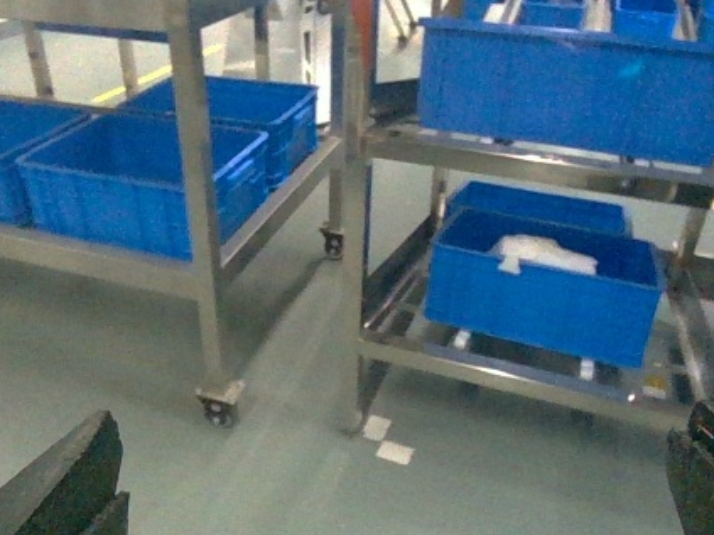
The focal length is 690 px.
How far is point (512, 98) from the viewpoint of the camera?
1.072m

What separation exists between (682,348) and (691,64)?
2.442ft

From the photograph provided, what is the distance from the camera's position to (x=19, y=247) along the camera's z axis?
4.628 ft

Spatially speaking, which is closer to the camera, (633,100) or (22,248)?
(633,100)

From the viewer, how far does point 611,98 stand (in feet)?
3.359

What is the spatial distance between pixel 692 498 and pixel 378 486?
52.00 inches

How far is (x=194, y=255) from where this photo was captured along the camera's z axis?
4.122ft

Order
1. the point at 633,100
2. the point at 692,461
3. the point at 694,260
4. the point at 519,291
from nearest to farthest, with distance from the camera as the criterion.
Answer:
the point at 692,461
the point at 633,100
the point at 519,291
the point at 694,260

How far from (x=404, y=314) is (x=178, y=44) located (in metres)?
0.769

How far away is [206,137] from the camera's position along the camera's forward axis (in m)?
1.150

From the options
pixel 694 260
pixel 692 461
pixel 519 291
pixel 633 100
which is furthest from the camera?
pixel 694 260

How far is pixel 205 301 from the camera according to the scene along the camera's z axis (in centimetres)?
130.8

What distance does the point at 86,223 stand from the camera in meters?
1.373

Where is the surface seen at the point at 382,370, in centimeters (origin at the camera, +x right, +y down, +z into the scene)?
(6.0, 25.0, 165.5)

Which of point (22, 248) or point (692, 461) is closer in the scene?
point (692, 461)

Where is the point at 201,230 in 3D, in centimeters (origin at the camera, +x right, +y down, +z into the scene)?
(-28.0, -6.6, 122.6)

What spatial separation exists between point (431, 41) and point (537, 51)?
0.549 feet

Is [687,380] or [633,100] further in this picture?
[687,380]

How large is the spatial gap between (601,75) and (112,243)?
0.962 meters

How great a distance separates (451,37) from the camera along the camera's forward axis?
1073mm

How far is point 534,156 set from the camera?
1051 millimetres

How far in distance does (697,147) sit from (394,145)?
45.4 cm

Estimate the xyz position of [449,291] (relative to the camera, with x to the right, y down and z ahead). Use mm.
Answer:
(181, 47, 1344)
